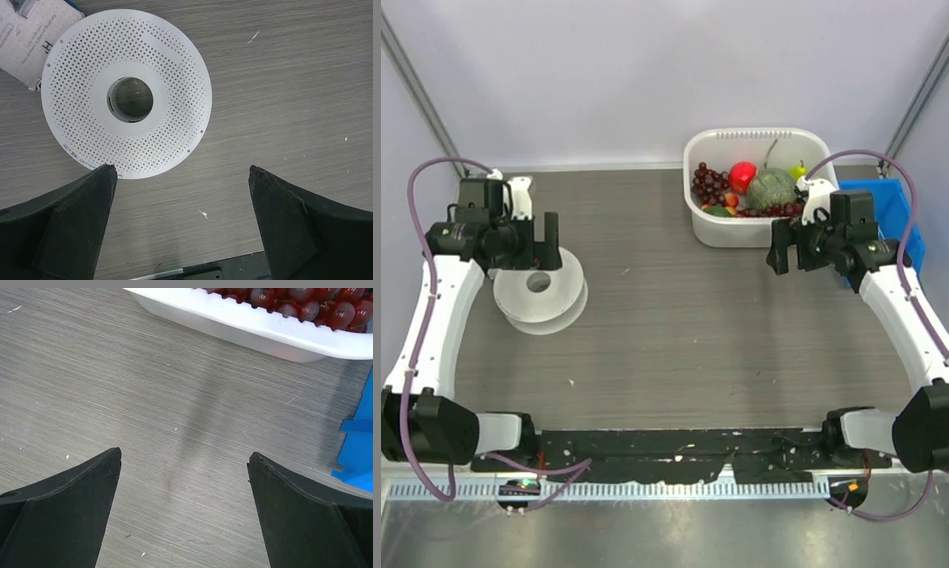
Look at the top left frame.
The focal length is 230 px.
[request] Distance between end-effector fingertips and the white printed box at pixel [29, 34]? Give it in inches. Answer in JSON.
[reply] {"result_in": 10.5}
